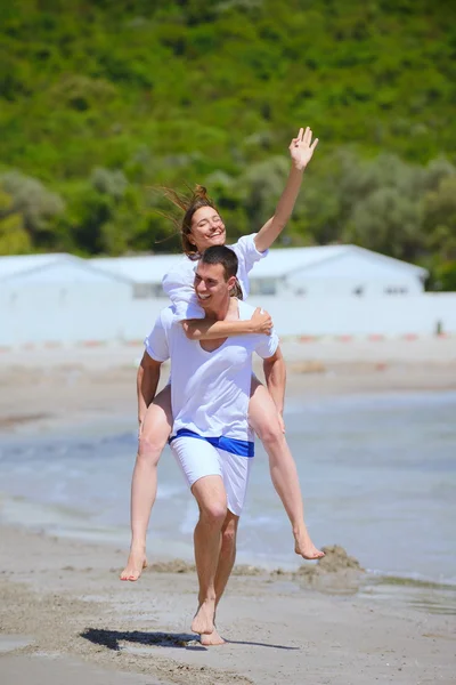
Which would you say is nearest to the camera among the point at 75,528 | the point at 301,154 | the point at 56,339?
the point at 301,154

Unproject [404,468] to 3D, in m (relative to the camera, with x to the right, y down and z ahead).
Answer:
(1.92, 1.37, 27.98)

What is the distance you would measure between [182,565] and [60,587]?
2.02m

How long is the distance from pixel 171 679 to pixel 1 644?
1376 millimetres

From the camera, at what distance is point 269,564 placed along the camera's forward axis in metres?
16.8

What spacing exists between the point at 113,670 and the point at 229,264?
1801 millimetres

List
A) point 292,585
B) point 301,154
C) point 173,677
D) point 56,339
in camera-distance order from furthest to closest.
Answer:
1. point 56,339
2. point 292,585
3. point 301,154
4. point 173,677

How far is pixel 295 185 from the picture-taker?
10734mm

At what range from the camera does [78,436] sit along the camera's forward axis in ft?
120

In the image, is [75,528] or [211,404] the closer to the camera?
[211,404]

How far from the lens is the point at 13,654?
9859 mm

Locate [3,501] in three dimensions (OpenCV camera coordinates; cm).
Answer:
(-201, 143, 2308)

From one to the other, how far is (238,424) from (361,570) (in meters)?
5.90

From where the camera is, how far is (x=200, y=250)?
35.3 ft

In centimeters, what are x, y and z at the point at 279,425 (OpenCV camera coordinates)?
(21, 34, 1061)

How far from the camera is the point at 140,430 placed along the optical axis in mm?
10445

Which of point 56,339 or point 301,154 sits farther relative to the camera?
point 56,339

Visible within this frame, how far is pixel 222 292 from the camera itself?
33.8 ft

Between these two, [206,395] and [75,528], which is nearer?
[206,395]

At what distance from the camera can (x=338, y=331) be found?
7962cm

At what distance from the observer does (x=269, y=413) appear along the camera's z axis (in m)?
10.5

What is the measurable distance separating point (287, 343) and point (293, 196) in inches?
2512

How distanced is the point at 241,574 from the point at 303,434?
68.7 ft
